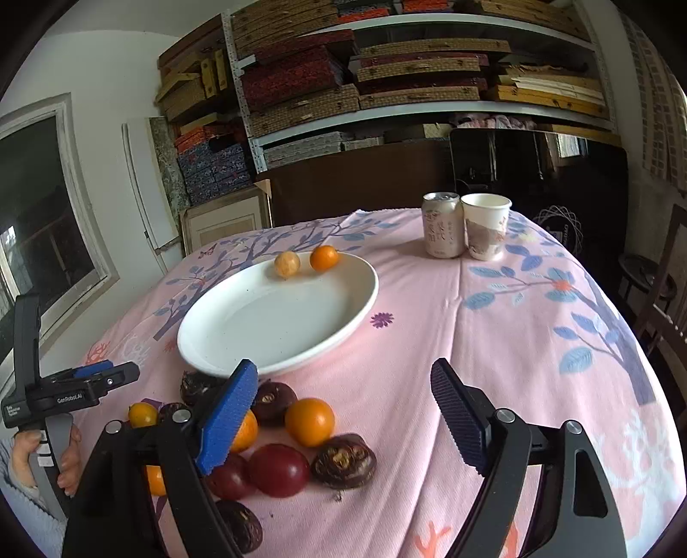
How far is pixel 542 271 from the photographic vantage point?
0.896 feet

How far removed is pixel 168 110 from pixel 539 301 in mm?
1930

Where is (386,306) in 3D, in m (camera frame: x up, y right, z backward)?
(-0.016, 0.047, -0.308)

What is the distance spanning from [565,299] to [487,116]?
43.39 inches

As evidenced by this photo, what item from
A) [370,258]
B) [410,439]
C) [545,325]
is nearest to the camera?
[410,439]

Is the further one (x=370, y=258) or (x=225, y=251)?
(x=225, y=251)

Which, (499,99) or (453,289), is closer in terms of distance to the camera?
(453,289)

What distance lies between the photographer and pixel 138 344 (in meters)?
0.34

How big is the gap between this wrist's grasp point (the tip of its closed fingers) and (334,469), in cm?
7.6

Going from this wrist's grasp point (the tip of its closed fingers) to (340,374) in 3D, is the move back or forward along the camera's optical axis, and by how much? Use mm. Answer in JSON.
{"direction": "forward", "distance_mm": 108}

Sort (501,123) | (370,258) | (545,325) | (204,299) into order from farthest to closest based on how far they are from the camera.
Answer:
(501,123) > (370,258) > (204,299) > (545,325)

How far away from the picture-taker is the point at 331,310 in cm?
31.3

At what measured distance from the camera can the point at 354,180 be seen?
3.638 ft

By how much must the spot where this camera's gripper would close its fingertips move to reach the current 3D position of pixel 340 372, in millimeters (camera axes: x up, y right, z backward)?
(-38, -6, -109)

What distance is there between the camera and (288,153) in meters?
1.15

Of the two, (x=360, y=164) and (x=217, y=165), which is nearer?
(x=360, y=164)

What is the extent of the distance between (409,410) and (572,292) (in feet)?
0.76

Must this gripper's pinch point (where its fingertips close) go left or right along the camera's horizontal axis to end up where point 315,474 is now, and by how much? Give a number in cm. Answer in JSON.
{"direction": "left", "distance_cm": 2.1}

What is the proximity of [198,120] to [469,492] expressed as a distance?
186.3cm

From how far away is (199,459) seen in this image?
5.6 centimetres

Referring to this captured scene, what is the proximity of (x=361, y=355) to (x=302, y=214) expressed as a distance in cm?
110.1

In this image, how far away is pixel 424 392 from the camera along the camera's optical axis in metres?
0.20

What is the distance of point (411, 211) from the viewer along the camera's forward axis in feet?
1.84

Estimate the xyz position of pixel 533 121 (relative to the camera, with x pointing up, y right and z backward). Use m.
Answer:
(0.822, 0.899, -0.827)

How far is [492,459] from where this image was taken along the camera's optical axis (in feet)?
0.19

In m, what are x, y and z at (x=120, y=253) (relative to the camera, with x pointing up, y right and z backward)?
(0.213, -1.200, -1.022)

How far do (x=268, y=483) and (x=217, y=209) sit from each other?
1435 mm
